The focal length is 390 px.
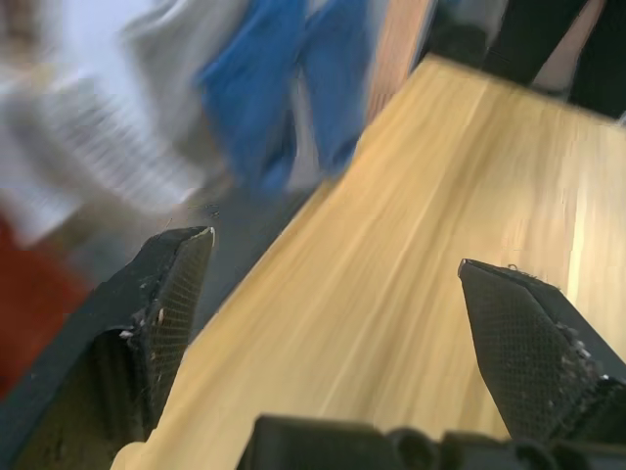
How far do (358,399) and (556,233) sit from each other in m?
0.234

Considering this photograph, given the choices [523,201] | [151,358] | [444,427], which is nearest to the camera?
[151,358]

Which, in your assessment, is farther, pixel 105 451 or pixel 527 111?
pixel 527 111

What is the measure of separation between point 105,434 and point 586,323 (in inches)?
3.44

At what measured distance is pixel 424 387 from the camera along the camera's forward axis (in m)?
0.266

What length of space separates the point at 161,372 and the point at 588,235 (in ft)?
1.258

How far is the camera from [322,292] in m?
0.320

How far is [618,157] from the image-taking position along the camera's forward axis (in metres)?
0.398

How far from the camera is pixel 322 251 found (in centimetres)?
34.6

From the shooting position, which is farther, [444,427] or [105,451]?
[444,427]

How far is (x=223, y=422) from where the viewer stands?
263 millimetres

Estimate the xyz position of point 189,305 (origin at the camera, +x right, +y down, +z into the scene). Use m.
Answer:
(-0.028, 0.016, 0.084)

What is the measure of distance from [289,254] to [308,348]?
9.0 centimetres

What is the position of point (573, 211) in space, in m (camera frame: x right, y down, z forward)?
(0.245, -0.021, 0.358)

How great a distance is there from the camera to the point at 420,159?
0.416 metres

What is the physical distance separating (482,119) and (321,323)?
32.1 cm

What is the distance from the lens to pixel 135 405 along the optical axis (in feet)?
0.215

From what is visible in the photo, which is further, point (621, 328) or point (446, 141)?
point (446, 141)

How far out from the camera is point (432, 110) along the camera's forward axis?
18.44 inches

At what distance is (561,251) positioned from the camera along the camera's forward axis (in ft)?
1.083

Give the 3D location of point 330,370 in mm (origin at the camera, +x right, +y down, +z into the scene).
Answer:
(11, 100, 279)

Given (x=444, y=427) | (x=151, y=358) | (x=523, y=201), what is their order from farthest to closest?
(x=523, y=201) → (x=444, y=427) → (x=151, y=358)
